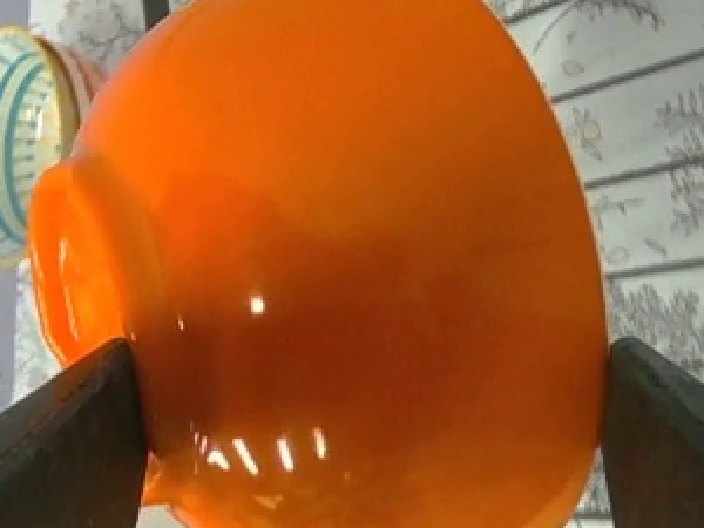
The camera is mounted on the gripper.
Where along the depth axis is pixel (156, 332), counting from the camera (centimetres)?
13.6
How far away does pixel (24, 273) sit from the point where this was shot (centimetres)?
70.1
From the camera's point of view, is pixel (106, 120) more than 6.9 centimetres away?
yes
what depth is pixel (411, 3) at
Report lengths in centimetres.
13.4
